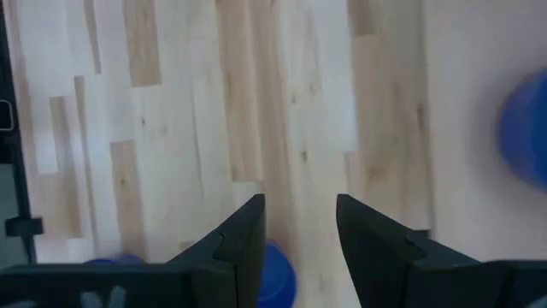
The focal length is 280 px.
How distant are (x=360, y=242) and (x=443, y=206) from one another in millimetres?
334

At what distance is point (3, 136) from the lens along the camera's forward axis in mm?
414

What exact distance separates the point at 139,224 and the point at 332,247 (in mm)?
274

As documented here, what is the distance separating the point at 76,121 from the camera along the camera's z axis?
0.403 m

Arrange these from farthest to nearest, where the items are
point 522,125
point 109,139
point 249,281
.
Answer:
point 109,139
point 522,125
point 249,281

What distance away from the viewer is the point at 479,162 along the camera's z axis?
0.348m

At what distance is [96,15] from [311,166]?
373 mm

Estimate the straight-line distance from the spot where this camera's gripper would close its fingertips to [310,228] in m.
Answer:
0.279

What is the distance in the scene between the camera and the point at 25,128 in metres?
0.412

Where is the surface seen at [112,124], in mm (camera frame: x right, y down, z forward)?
(-233, -45, 397)

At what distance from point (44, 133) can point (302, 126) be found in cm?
38.3

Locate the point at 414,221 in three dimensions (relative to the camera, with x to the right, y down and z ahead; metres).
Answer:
(0.182, 0.085, 0.359)

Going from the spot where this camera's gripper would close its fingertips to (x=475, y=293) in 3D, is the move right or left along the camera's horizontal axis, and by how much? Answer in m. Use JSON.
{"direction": "right", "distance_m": 0.020}

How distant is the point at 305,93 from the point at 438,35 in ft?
0.592

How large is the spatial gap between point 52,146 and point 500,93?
24.30 inches

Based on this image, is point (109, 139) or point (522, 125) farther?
point (109, 139)

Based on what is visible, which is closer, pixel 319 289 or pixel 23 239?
pixel 319 289

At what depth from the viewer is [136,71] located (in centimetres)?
39.0

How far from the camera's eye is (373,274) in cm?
7.6

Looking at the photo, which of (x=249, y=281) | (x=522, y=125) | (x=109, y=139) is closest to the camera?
(x=249, y=281)

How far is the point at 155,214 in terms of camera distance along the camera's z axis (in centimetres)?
39.6

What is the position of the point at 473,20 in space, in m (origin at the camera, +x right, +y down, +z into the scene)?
(0.248, -0.168, 0.342)

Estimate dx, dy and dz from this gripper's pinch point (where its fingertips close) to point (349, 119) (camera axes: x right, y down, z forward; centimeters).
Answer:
(8.8, -6.6, 25.4)

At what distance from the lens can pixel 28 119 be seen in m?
0.411

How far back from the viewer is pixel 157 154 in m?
0.392

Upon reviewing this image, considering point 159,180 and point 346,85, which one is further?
point 159,180

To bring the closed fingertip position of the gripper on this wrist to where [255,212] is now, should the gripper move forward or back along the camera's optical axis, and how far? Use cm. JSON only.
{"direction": "back", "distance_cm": 2.1}
